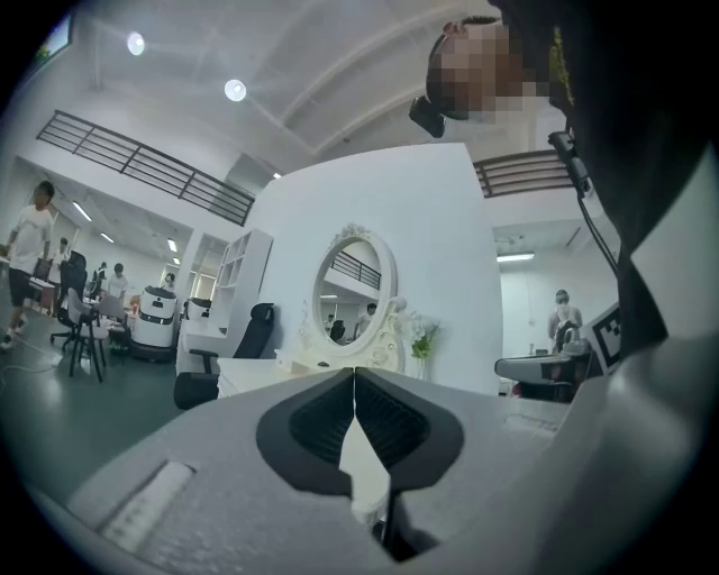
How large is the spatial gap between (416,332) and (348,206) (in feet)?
3.22

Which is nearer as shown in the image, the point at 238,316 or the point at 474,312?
the point at 474,312

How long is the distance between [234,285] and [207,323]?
0.88 m

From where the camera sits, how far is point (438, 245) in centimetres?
66.7

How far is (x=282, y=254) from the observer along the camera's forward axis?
1556 millimetres

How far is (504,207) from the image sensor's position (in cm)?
184.9

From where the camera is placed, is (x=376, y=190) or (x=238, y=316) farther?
(x=238, y=316)

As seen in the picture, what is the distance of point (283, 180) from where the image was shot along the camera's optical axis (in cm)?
253.9

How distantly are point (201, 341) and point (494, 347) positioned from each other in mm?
1949

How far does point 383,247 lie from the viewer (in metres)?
0.78

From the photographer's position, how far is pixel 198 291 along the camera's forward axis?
3208 millimetres

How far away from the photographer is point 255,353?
1.05 meters

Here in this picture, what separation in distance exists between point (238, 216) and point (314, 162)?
112.25 inches

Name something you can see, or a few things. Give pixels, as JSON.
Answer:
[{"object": "mirror", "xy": [355, 285]}]

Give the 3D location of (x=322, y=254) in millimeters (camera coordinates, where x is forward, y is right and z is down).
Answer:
(1049, -209, -192)

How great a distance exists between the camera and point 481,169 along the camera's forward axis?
2199 mm

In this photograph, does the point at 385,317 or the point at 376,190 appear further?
the point at 376,190

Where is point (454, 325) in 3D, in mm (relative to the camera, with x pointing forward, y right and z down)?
(552, 354, 147)
